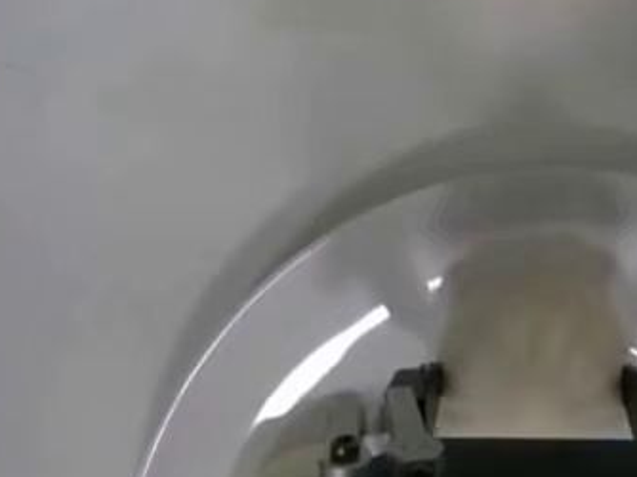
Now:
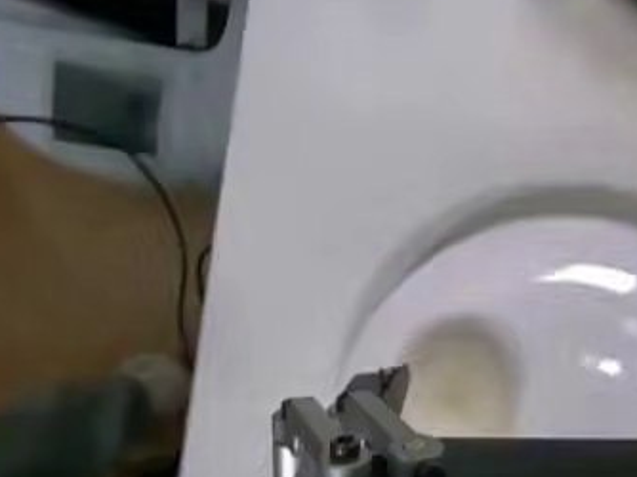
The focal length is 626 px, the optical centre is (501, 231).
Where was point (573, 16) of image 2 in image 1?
out of view
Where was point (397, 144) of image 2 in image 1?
[153, 131]
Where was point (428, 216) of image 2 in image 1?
[233, 241]
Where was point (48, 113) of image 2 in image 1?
out of view
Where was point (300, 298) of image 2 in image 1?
[44, 436]
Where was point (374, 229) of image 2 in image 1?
[147, 286]
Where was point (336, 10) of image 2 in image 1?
out of view
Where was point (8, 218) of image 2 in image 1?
out of view
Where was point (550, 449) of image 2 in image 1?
on the gripper
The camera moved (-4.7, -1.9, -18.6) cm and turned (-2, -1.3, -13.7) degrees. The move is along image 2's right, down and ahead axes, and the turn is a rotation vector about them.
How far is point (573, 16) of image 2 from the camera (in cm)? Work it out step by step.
Match in image 1: out of view, so can't triangulate
Estimated depth ≈ 43.7 cm
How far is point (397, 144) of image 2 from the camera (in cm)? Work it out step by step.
Match in image 1: (153, 131)
Lens distortion: small
Corrected for the turn = (153, 131) rotated by (2, 1.3, 13.7) degrees = (204, 32)
Disparity in x = 204 - 397 = -193 px
Pixels from centre = 204 - 501 = -297 px
Depth = (focal length · move right - pixels from centre · move ahead) / disparity = (626 · (-4.7) - (-297) · (-18.6)) / (-193) = (-2942.2 - 5524.2) / (-193) = -8466.4 / (-193) = 43.9 cm
